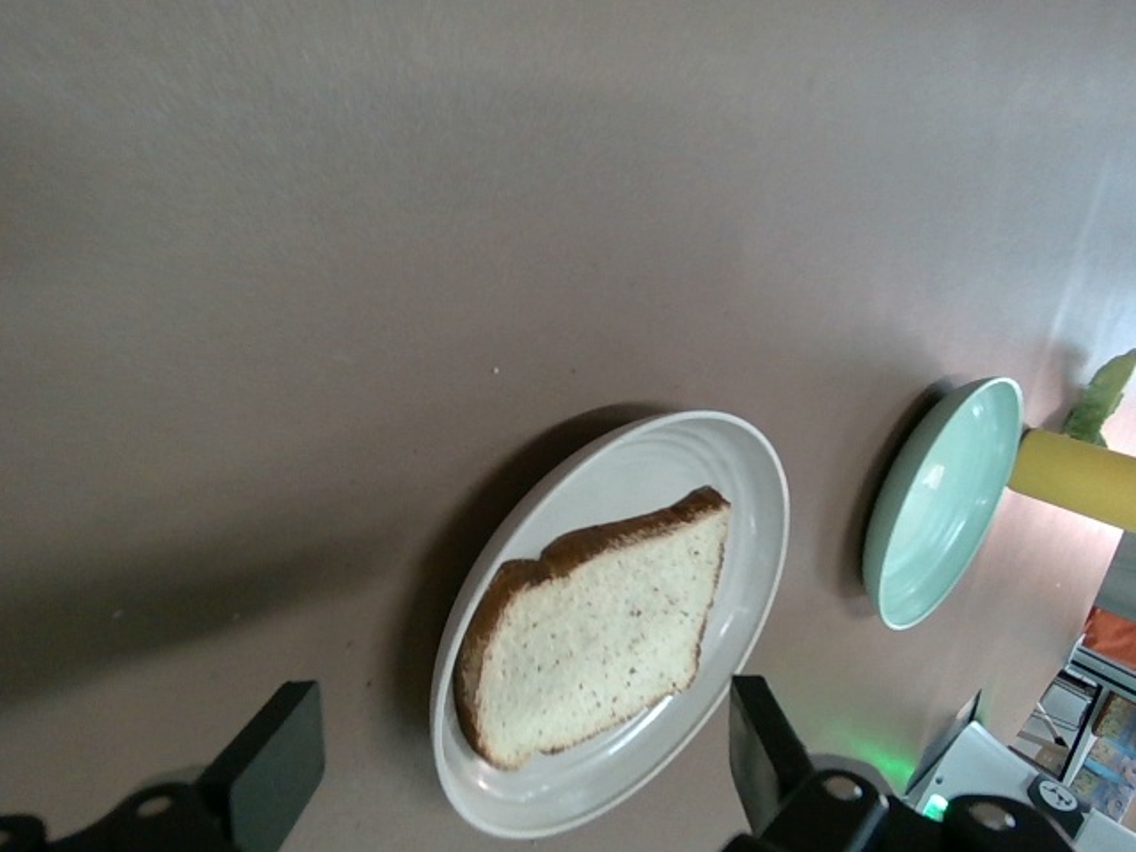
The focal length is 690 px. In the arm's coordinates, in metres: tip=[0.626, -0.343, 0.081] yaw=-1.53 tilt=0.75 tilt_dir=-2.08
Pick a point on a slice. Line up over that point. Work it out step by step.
Slice: pixel (586, 631)
Going straight down, the gripper lands at: (376, 538)
Gap right in the image ≈ 0.074 m
Gap up in the image ≈ -0.071 m
Image right, in the arm's axes = (cos(yaw), sin(yaw)) = (cos(-1.53), sin(-1.53)) = (0.041, -0.999)
Image up, in the arm's axes = (-sin(yaw), cos(yaw)) = (0.999, 0.041)
Move = gap right × image right + gap up × image up = 0.074 × (0.041, -0.999) + (-0.071) × (0.999, 0.041) = (-0.068, -0.077) m
New position = tip + move = (0.626, -0.343) + (-0.068, -0.077) = (0.558, -0.420) m
Distance to move = √((-0.068)² + (-0.077)²) = 0.103 m
Lined up before the move (within 0.02 m)? 0.103 ≥ 0.02, so no
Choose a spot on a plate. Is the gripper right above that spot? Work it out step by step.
Plate: pixel (645, 465)
Going straight down, the gripper lands at: (376, 538)
Gap right in the image ≈ 0.117 m
Gap up in the image ≈ -0.012 m (as if seen from straight overhead; perspective puts the point's pixel above the landing spot)
Image right, in the arm's axes = (cos(yaw), sin(yaw)) = (cos(-1.53), sin(-1.53)) = (0.041, -0.999)
Image up, in the arm's axes = (-sin(yaw), cos(yaw)) = (0.999, 0.041)
Move = gap right × image right + gap up × image up = 0.117 × (0.041, -0.999) + (-0.012) × (0.999, 0.041) = (-0.007, -0.117) m
New position = tip + move = (0.626, -0.343) + (-0.007, -0.117) = (0.619, -0.460) m
Distance to move = √((-0.007)² + (-0.117)²) = 0.117 m
Lined up (within 0.02 m)? 0.117 ≥ 0.02, so no
